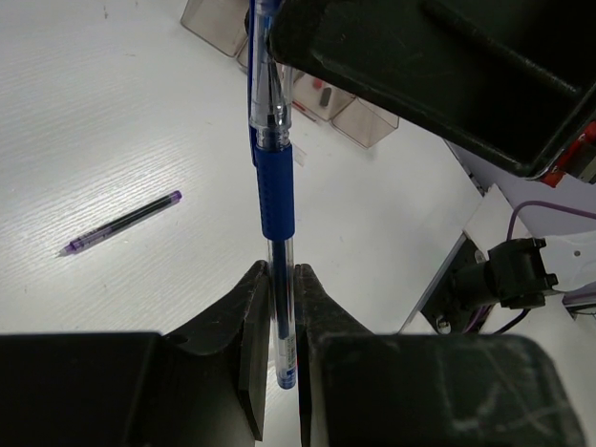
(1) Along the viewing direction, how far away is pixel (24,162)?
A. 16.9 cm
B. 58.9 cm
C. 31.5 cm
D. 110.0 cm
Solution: C. 31.5 cm
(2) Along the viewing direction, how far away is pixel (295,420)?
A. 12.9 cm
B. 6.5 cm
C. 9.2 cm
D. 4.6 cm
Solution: B. 6.5 cm
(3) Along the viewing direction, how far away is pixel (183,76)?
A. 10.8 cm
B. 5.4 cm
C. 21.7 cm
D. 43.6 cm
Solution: D. 43.6 cm
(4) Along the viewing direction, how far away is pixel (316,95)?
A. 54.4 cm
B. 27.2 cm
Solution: A. 54.4 cm
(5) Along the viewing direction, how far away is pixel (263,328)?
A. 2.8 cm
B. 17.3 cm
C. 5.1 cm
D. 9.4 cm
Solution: D. 9.4 cm
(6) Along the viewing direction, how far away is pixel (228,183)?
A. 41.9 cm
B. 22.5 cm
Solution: A. 41.9 cm
